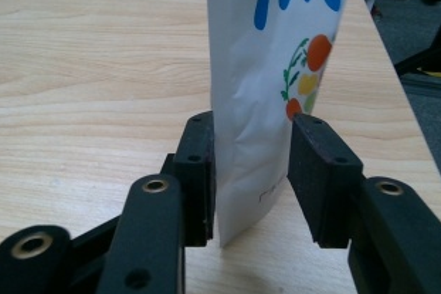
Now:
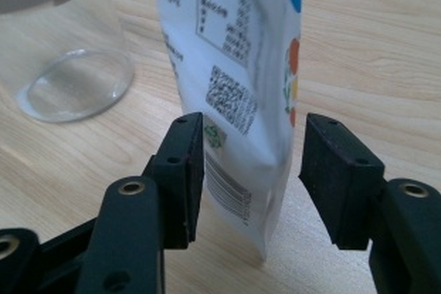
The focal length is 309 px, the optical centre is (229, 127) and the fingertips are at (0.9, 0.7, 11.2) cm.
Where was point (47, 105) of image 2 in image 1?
out of view
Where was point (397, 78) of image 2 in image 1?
[179, 79]
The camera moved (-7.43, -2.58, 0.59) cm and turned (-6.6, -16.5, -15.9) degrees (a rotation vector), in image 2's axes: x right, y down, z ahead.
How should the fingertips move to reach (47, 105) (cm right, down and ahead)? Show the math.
Same point in image 1: out of view, so can't triangulate
Depth ≈ 17.7 cm
Right of the camera = (x - centre x) × depth / focal length = (47 - 229) × 17.7 / 309 = -10.4 cm
Down from the camera = (y - centre y) × depth / focal length = (105 - 127) × 17.7 / 309 = -1.3 cm
From the fingertips = (right, down, depth) - fingertips = (-10.4, -1.3, 17.7) - (0.9, 0.7, 11.2) = (-11.3, -2.0, 6.5) cm
Between the fingers? no
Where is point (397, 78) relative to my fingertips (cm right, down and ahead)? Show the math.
Same point in image 1: (179, 79)
Lens distortion: small
Without the rotation = (179, 79) rotated by (6.6, 16.5, 15.9) degrees = (288, 42)
Parallax in x = 288 - 397 = -109 px
Pixels from centre = 288 - 229 = 59 px
Depth = (focal length × move right - pixels from centre × move ahead) / parallax = (309 × (-7.43) - 59 × 0.59) / (-109) = (-2295.87 - 34.81) / (-109) = -2330.68 / (-109) = 21.4 cm
Right of the camera ≈ 11.8 cm
Down from the camera ≈ -3.4 cm
From the fingertips = (right, down, depth) - fingertips = (11.8, -3.4, 21.4) - (0.9, 0.7, 11.2) = (10.9, -4.1, 10.2) cm
Between the fingers? no
